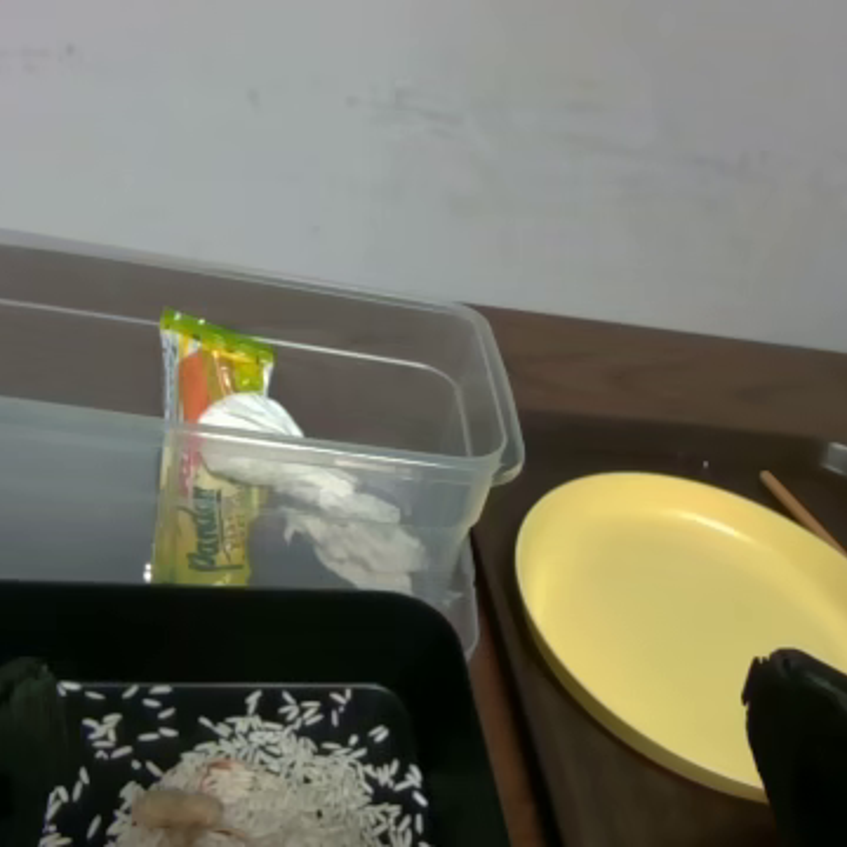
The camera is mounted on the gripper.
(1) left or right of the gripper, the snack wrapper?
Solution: It's left for the snack wrapper.
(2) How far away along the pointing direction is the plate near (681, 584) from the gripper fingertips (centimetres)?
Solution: Roughly 22.6 centimetres ahead of the tips.
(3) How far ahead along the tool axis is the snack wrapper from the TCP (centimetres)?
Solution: About 24.9 centimetres, forward only.
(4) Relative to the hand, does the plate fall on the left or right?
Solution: Looks like right.
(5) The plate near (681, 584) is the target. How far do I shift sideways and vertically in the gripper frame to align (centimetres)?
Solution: Move 13.6 centimetres right and 15.9 centimetres down.
